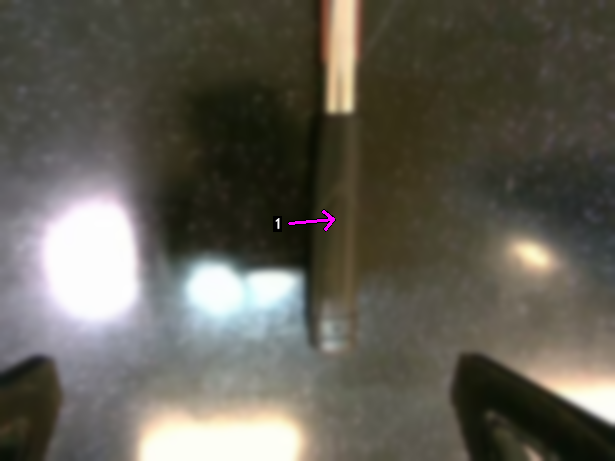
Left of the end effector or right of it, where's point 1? right
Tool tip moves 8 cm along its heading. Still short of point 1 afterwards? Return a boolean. false
